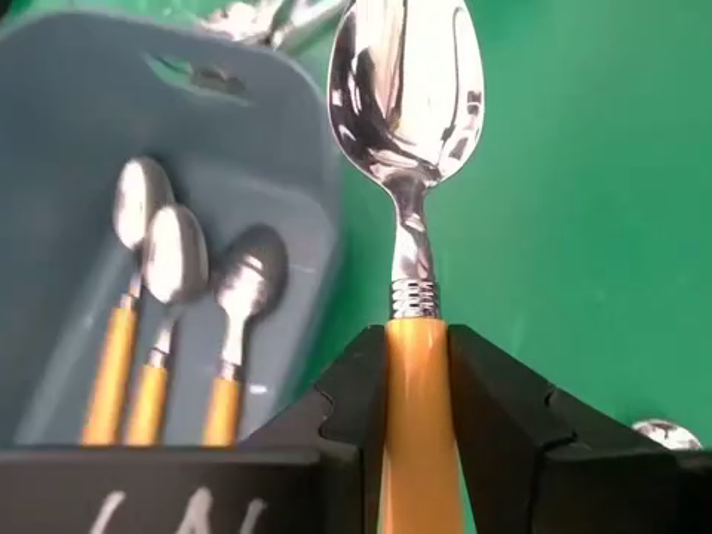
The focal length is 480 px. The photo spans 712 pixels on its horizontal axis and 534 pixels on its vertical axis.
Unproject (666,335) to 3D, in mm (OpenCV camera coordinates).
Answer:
(161, 36, 241)

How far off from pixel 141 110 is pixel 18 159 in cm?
6.8

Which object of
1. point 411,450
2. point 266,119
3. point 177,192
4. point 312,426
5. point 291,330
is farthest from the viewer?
point 177,192

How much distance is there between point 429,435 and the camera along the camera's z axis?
0.089 m

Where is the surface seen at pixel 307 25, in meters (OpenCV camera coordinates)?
(-0.033, -0.165, 0.329)

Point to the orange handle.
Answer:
[411, 356]

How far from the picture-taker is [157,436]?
27.7 centimetres

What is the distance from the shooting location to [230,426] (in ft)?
0.871

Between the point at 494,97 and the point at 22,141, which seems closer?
the point at 22,141

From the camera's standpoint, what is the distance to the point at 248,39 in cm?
31.8

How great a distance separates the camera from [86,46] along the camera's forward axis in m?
0.238

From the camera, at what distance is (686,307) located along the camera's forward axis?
243 millimetres

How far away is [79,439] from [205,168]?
0.181m

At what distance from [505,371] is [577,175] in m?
0.229

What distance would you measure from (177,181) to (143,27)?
119 mm

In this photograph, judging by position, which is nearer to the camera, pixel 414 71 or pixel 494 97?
pixel 414 71

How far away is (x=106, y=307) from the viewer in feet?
0.996

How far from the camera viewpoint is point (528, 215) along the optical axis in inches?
10.71

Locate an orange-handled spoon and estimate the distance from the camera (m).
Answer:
(404, 89), 0.112 m
